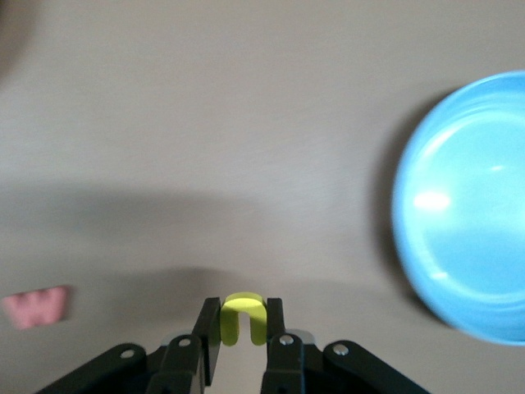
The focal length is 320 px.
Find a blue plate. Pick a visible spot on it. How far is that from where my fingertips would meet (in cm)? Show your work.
Where the fingertips would meet: pixel (243, 313), depth ≈ 16.4 cm
Blue plate: pixel (458, 204), depth ≈ 24.5 cm
Forward = object depth - fingertip depth = 24.5 - 16.4 = 8.1 cm
Right of the fingertips ≈ 16.2 cm
Down from the fingertips ≈ -5.5 cm
Straight-line distance = sqrt(forward^2 + right^2 + down^2) = sqrt(8.1^2 + 16.2^2 + (-5.5)^2) = 18.9 cm
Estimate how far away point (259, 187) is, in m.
0.235
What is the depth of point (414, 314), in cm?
24.6
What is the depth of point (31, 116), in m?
0.220
